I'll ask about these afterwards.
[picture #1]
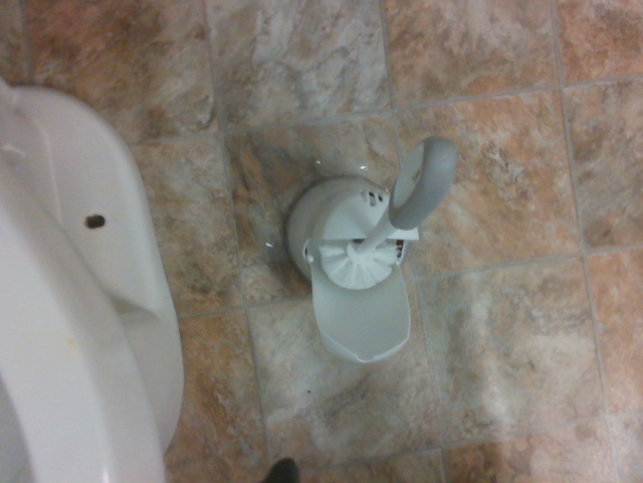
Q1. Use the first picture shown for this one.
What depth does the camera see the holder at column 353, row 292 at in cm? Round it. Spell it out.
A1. fifty-eight centimetres

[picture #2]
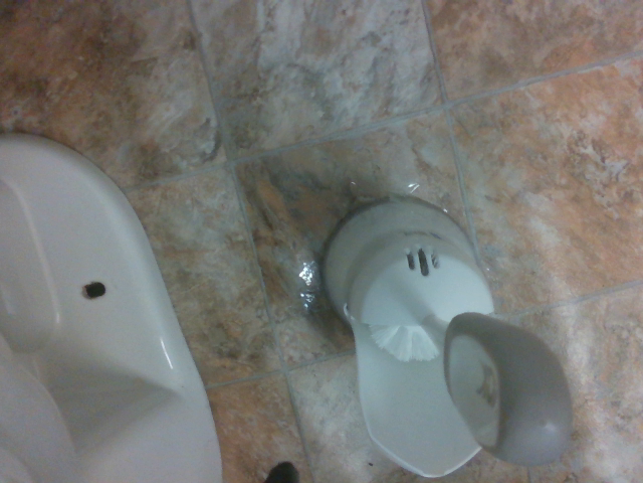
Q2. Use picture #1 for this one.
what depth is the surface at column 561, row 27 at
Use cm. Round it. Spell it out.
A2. sixty-nine centimetres

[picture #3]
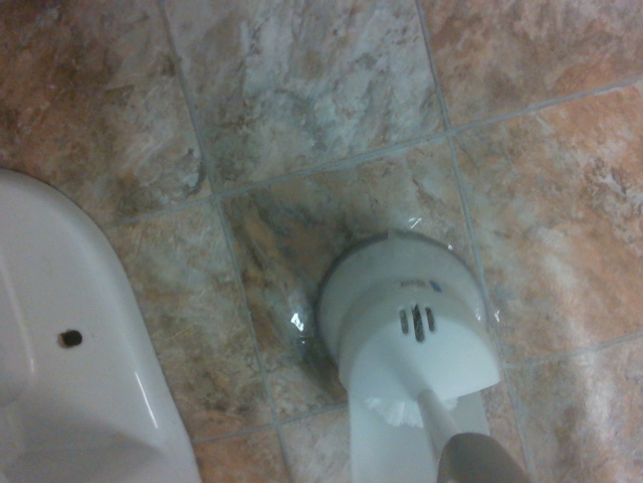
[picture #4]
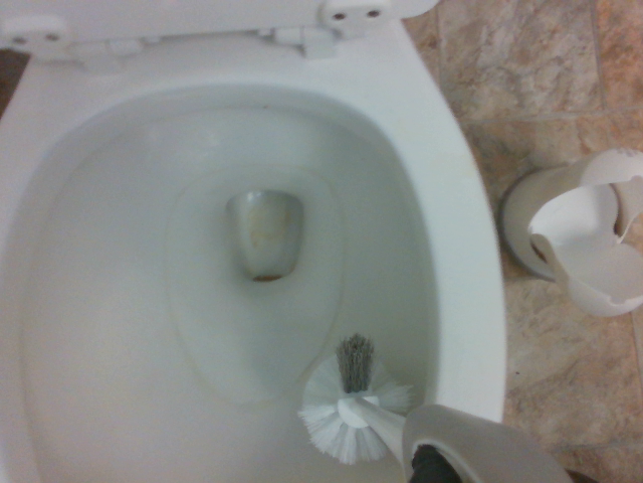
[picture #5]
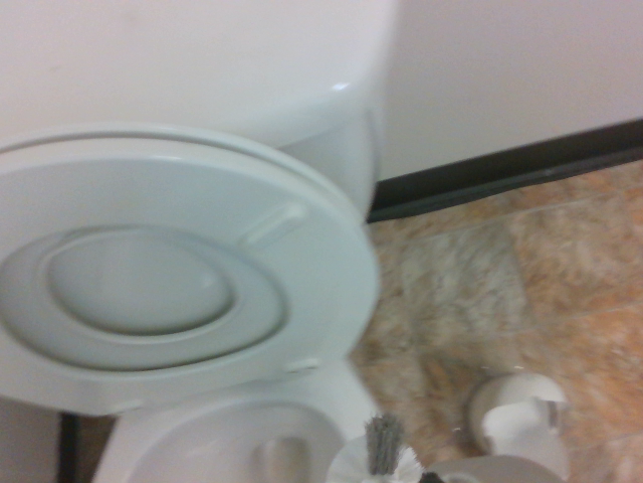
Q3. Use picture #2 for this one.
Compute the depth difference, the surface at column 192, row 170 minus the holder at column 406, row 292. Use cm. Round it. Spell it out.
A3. seventeen centimetres

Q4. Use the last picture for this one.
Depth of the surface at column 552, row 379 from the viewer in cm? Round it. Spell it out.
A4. ninety-six centimetres

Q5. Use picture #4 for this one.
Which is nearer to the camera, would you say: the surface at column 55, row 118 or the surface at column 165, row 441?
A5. the surface at column 55, row 118

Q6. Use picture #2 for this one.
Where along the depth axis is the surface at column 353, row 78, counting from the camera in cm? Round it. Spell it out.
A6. fifty-two centimetres

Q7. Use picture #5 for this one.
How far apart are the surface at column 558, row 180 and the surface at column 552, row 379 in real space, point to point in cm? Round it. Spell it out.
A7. thirty-four centimetres

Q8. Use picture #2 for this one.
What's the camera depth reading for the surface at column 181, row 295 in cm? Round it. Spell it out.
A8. fifty-four centimetres

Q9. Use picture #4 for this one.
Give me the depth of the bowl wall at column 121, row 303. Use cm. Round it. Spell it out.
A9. fifty centimetres

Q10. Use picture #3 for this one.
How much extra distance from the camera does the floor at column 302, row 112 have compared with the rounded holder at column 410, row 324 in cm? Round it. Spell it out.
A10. fifteen centimetres

